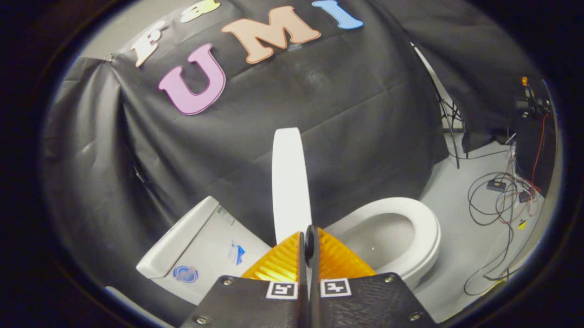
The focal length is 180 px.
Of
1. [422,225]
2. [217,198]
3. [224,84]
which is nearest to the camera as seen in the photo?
[422,225]

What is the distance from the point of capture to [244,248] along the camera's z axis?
1.427 ft

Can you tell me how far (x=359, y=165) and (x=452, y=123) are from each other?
1198 mm

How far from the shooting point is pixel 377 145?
0.74 meters

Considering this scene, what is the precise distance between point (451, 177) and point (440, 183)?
0.10 m

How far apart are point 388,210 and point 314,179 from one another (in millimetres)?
382

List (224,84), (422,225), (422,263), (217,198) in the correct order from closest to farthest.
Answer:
(422,263) < (422,225) < (224,84) < (217,198)

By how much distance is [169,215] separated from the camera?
1.842ft

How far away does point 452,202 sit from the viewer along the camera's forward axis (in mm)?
639

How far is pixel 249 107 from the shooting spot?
69.2 cm

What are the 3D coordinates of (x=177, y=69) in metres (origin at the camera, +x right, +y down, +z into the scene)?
(-0.565, -0.517, 0.600)

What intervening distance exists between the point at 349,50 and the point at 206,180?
0.96 m

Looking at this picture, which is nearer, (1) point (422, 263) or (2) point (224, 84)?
(1) point (422, 263)

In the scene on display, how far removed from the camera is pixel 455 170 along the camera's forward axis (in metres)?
0.79

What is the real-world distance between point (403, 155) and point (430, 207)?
39.0cm

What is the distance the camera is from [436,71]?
0.63 metres

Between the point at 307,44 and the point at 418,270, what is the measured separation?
39.69 inches

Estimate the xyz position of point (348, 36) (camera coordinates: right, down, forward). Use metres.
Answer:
(0.258, -0.731, 0.625)

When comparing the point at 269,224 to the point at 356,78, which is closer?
the point at 356,78

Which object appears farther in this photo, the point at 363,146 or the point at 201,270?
the point at 363,146

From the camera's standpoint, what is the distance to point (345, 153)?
74.5 centimetres

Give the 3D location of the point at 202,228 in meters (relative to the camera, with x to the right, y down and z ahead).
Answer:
(-0.217, 0.174, 0.361)

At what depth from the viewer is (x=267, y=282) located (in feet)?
0.22
